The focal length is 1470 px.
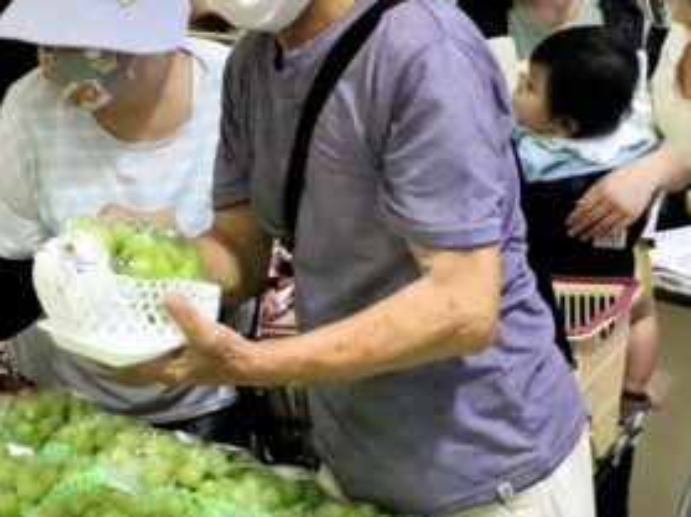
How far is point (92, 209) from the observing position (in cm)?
217

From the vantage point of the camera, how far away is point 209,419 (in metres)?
2.33

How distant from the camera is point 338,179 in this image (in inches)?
69.5

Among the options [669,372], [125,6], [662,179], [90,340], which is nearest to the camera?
[90,340]

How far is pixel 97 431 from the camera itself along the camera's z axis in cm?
206

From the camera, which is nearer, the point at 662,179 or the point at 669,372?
the point at 662,179

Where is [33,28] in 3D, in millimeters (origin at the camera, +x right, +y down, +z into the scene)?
(-439, -325, 2051)

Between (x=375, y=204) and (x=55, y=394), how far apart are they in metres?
0.70

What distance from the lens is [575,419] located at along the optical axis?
2.02 m

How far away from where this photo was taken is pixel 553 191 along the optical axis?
3.09m

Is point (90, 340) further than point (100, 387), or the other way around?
point (100, 387)

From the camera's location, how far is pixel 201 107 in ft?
7.34

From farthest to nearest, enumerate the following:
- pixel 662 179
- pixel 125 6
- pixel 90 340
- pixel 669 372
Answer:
pixel 669 372, pixel 662 179, pixel 125 6, pixel 90 340

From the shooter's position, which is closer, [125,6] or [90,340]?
[90,340]

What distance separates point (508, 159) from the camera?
1.78 metres

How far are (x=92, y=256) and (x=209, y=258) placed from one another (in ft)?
0.87

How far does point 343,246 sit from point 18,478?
1.77 feet

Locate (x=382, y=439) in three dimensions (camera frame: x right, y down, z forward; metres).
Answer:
(0.05, 0.23, 1.87)

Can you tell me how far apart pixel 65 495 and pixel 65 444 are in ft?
0.56

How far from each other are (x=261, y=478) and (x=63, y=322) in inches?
14.7

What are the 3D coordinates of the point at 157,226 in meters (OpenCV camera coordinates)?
(-0.24, -0.04, 1.90)

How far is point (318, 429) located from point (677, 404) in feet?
6.09

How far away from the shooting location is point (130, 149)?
7.22ft
